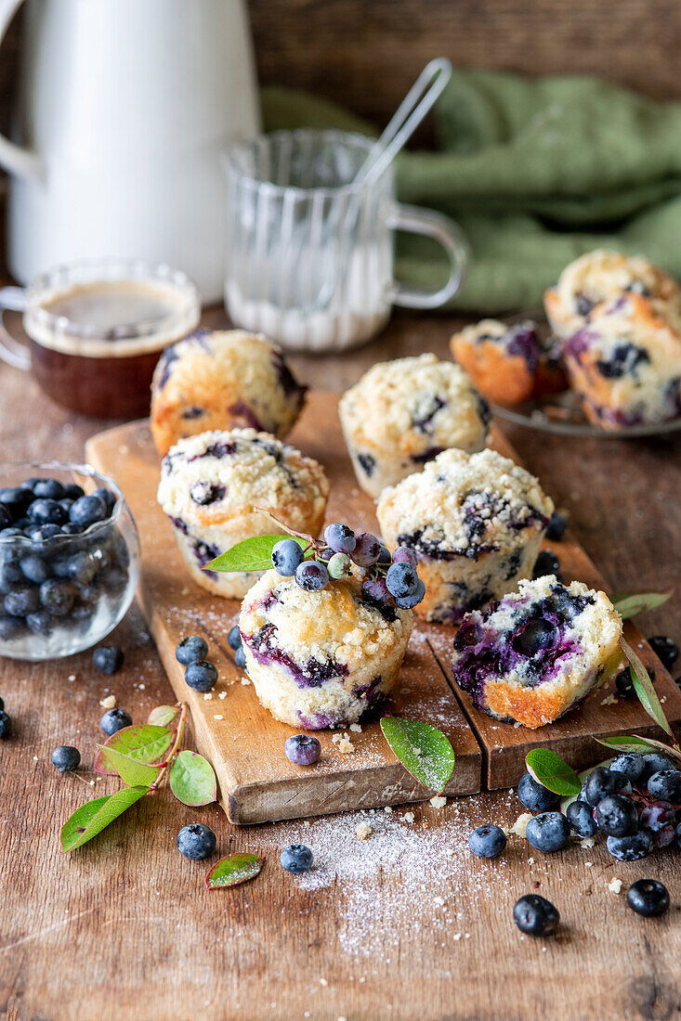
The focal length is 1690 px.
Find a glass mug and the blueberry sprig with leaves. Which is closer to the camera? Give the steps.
Glass mug: at (321, 241), depth: about 90.5 cm
Blueberry sprig with leaves: at (332, 562), depth: about 61.5 cm
Depths: 61.5 < 90.5
Answer: blueberry sprig with leaves
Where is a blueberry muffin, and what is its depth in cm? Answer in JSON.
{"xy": [466, 528], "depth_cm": 67.3}
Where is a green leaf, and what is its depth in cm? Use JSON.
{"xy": [646, 688], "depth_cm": 62.6}
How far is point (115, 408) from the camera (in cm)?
85.5
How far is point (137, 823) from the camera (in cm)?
62.3
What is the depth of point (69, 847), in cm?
60.5
